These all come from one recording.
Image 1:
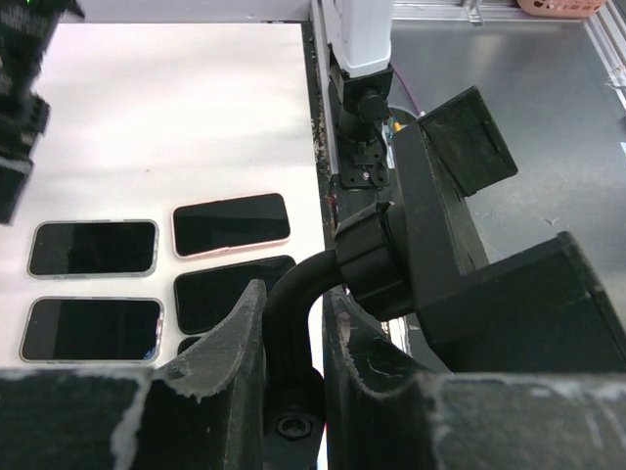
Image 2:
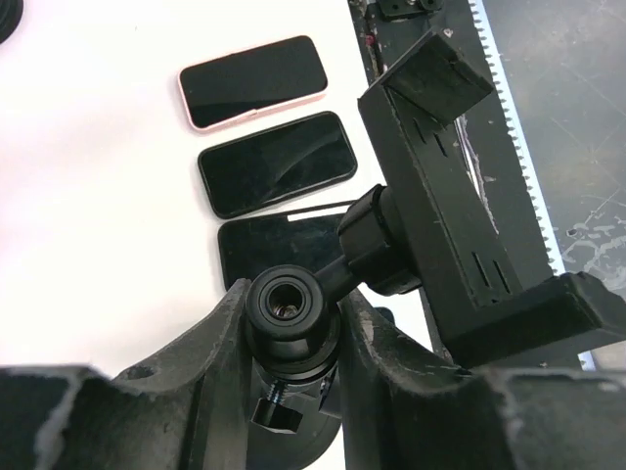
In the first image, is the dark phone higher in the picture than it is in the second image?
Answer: No.
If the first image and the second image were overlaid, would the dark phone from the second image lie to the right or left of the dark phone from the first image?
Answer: Right.
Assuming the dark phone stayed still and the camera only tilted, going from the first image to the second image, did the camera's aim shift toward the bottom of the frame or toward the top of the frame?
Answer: Toward the bottom of the frame.
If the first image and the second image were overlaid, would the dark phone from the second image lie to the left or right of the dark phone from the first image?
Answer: Right.
